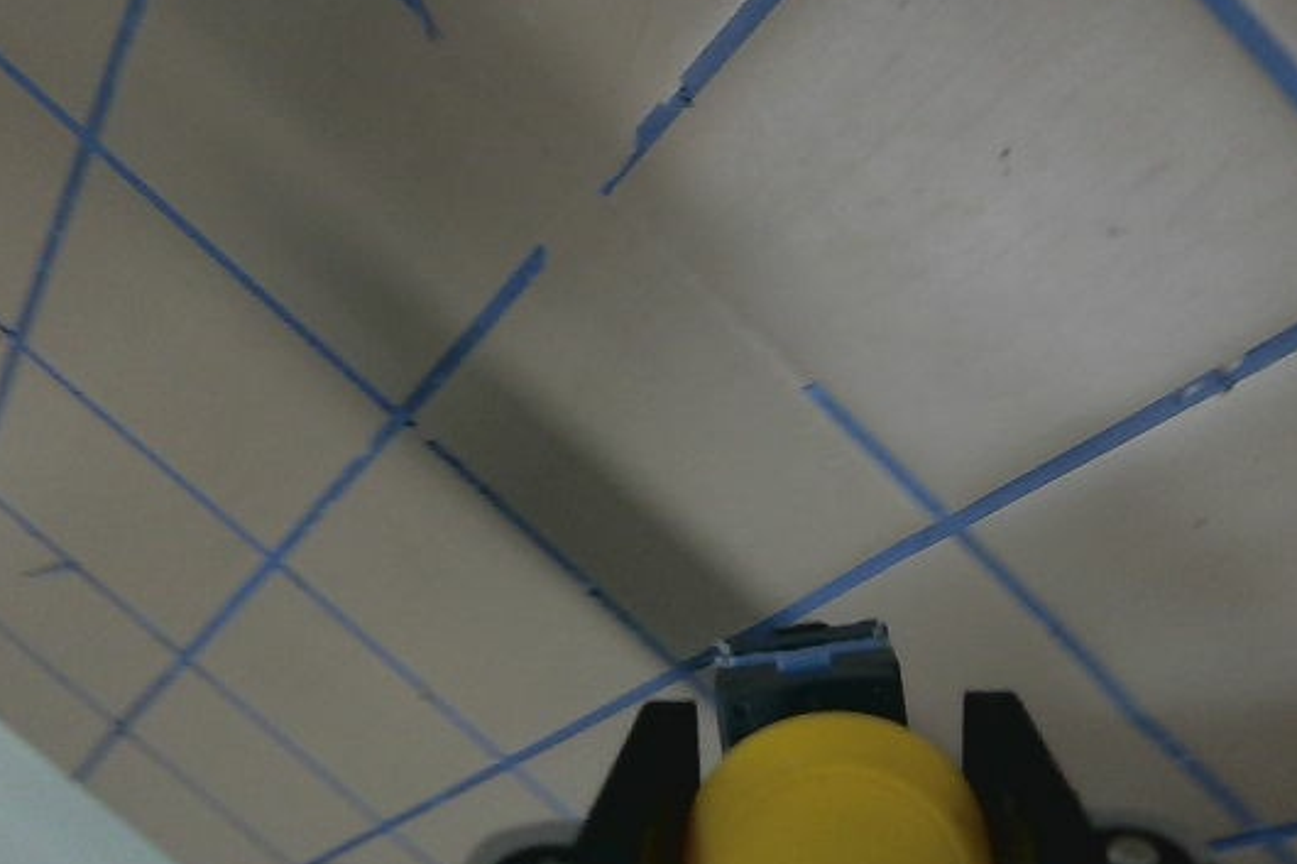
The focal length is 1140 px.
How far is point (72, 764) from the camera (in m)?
1.257
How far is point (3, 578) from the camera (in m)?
1.036
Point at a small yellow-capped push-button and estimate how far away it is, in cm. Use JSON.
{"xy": [835, 823], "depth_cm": 13.5}
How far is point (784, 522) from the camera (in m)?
0.620
